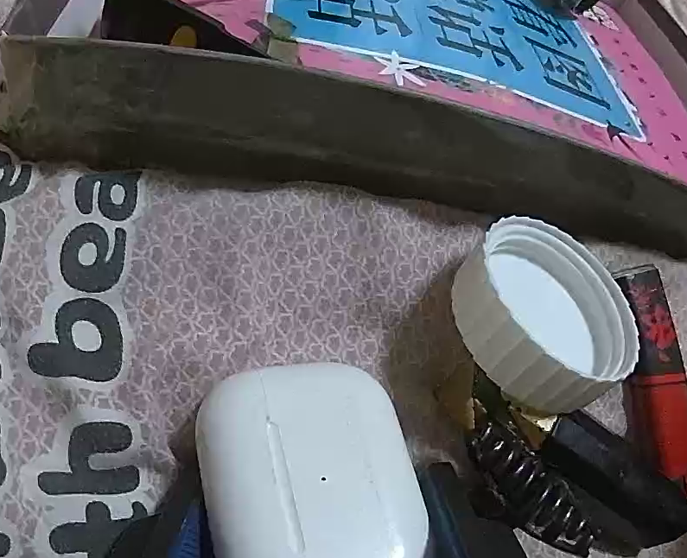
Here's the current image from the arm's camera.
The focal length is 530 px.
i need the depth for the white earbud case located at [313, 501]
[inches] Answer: Approx. 3.6 inches.
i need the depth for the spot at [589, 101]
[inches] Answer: Approx. 8.3 inches.
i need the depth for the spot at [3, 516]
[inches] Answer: Approx. 3.2 inches.
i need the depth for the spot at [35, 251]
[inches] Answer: Approx. 4.3 inches.
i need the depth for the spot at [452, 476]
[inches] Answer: Approx. 4.1 inches.
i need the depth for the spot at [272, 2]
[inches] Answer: Approx. 7.0 inches.
